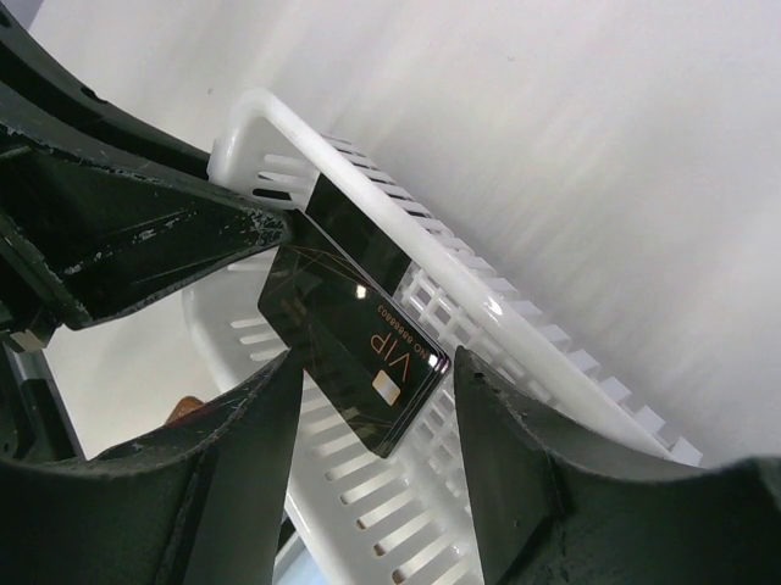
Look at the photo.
Query: With a tolerance of 3.2cm, is the gripper pointed at the black credit card near (370, 358)?
Result: Yep.
